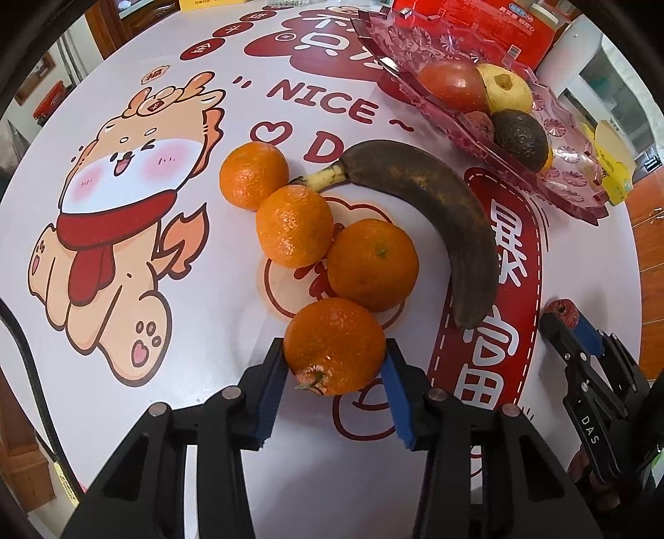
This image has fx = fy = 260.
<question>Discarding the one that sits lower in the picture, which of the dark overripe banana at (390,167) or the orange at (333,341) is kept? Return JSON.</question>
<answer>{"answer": "the dark overripe banana"}</answer>
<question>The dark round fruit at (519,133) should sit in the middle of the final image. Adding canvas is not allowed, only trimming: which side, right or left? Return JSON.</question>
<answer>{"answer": "left"}</answer>
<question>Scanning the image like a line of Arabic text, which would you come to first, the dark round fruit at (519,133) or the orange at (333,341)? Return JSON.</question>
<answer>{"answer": "the dark round fruit"}</answer>
